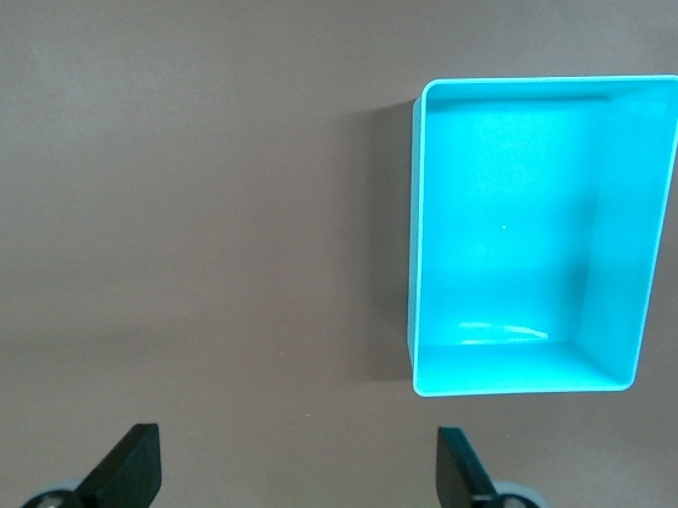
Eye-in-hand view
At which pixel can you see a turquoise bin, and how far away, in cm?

(x=516, y=238), 56.6 centimeters

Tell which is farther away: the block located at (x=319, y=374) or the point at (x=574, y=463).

block not visible

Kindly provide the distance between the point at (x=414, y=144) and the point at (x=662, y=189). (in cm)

about 24.4 centimeters

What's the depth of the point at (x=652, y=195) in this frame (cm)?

about 47.0 centimeters

